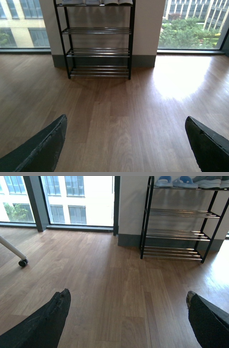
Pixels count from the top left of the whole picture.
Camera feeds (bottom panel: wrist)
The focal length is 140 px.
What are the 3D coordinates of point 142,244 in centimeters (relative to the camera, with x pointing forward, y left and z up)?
(112.0, -22.4, 14.9)

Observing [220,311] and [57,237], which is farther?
[57,237]

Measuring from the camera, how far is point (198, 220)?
115.7cm

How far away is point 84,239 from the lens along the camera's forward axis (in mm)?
1434

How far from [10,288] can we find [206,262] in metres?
1.358

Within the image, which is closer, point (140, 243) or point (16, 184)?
point (140, 243)

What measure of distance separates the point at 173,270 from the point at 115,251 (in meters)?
0.488

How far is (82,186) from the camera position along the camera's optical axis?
1.570 m

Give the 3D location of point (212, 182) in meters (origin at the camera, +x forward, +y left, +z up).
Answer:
(0.830, -0.576, 0.476)

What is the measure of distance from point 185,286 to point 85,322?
61.6 centimetres

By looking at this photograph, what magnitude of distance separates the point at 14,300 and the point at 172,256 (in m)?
1.104

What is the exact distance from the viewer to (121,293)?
807 millimetres

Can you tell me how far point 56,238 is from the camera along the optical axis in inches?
56.72

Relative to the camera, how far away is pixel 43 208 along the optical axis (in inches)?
63.27

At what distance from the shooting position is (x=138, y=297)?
782mm

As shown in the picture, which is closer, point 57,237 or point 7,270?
point 7,270

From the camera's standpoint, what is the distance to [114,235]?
1520 millimetres

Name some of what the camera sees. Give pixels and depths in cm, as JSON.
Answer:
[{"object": "grey sneakers", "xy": [210, 182], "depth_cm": 83.2}, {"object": "black caster", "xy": [23, 262], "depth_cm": 103.3}]
